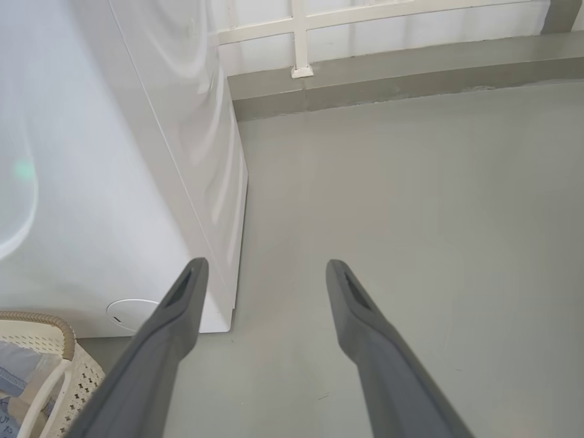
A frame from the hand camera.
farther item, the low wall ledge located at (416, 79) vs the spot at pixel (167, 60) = low wall ledge located at (416, 79)
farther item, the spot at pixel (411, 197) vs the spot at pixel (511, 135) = spot at pixel (511, 135)
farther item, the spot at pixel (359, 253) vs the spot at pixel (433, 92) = spot at pixel (433, 92)
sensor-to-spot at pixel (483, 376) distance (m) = 0.381
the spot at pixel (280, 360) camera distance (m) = 0.414
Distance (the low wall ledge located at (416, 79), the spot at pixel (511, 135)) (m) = 0.287
